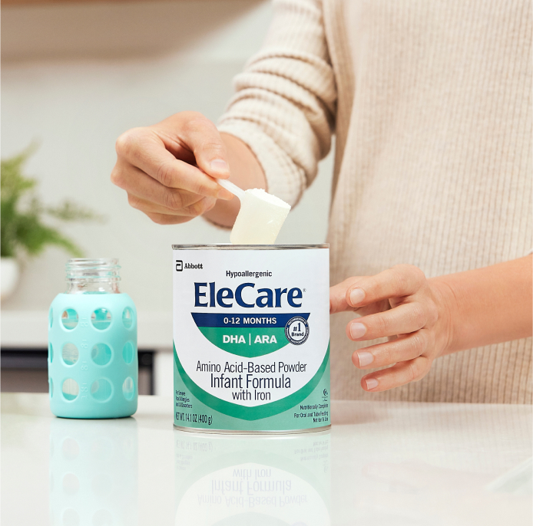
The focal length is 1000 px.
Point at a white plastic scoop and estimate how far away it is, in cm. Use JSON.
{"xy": [256, 215], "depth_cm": 70.4}
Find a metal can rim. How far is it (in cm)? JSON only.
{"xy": [247, 246], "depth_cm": 64.5}
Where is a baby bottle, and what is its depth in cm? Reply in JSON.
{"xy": [93, 343], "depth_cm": 71.2}
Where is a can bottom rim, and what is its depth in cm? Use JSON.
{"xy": [249, 432], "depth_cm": 64.9}
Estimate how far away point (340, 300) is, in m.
0.704
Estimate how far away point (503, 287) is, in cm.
82.6
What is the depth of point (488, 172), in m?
0.969
